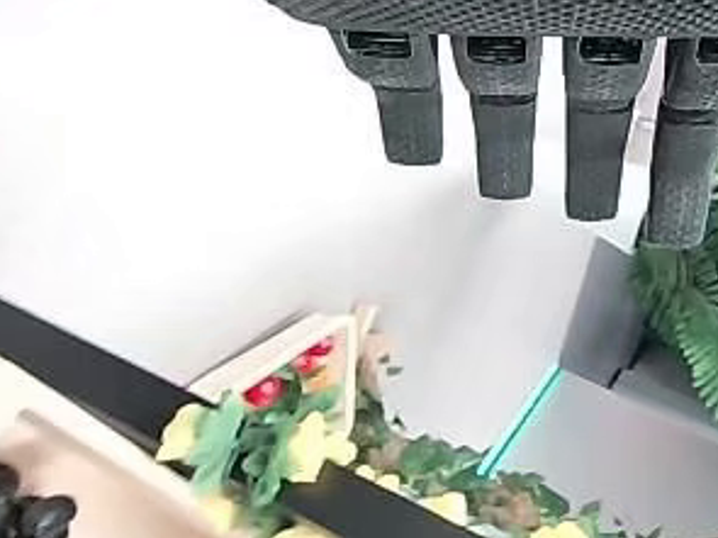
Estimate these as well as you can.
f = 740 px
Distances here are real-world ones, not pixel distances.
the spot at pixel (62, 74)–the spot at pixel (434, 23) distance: 81.8 centimeters
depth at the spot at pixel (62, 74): 83.6 centimeters
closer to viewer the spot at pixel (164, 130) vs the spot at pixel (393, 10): The spot at pixel (393, 10)
